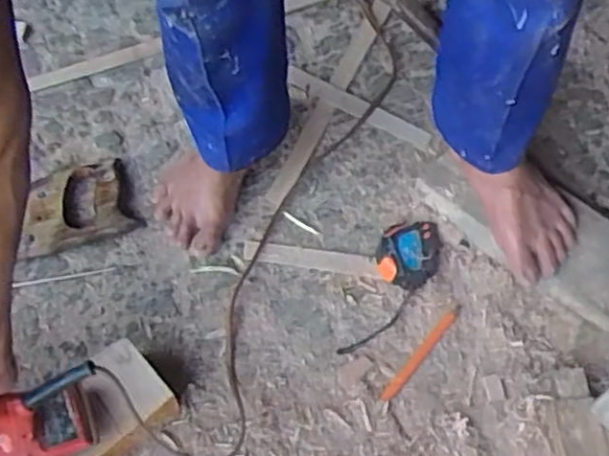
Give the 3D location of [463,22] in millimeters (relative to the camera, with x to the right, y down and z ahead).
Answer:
(155, -200, 736)

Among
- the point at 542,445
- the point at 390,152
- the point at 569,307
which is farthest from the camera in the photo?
the point at 390,152

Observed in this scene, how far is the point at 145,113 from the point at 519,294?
573 millimetres

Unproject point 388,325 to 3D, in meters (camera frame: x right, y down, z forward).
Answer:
(0.103, 0.119, 0.926)

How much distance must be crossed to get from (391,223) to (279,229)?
0.150 meters

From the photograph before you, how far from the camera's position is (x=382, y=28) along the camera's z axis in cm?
118.0

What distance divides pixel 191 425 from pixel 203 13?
0.452m

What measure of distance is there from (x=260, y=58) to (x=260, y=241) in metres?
0.253

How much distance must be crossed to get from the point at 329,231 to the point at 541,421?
34.7 centimetres

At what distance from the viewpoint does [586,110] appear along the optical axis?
1.122 metres

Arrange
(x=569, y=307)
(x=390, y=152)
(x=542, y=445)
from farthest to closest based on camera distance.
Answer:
(x=390, y=152), (x=569, y=307), (x=542, y=445)

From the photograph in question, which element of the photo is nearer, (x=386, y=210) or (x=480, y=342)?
(x=480, y=342)

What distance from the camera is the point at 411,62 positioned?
114.3 cm

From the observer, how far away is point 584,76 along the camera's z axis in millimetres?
1154

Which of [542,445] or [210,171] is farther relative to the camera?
[210,171]

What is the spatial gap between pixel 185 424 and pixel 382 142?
48.1 centimetres

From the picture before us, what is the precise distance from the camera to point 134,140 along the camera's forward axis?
3.478 ft

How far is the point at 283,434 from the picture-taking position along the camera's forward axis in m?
0.842

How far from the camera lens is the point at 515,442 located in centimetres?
84.8

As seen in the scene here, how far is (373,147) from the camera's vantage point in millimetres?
1075

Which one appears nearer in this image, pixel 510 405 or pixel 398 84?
pixel 510 405

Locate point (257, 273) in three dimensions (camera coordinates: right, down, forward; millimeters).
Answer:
(-59, 58, 951)

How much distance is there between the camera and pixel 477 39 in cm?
72.2
